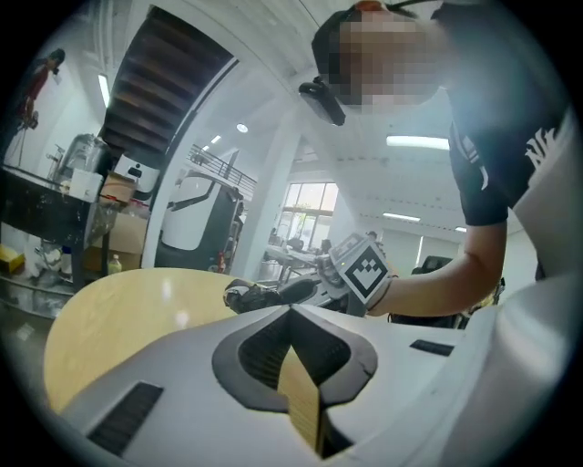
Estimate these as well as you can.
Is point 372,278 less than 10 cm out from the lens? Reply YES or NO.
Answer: NO
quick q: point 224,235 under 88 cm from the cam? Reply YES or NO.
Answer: NO
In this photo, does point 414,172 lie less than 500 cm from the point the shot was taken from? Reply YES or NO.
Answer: YES
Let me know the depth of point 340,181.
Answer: around 328 cm
